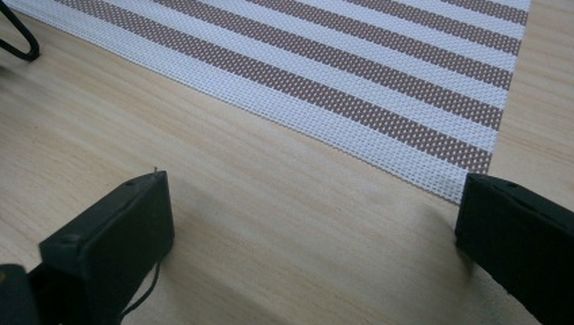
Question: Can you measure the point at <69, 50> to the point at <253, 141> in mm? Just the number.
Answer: 101

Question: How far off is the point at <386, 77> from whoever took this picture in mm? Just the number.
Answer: 127

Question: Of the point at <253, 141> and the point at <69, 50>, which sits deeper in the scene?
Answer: point at <69, 50>

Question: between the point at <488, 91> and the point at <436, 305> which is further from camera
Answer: point at <488, 91>

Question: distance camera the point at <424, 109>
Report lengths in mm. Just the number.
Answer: 119

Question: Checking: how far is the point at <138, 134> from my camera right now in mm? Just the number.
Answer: 115

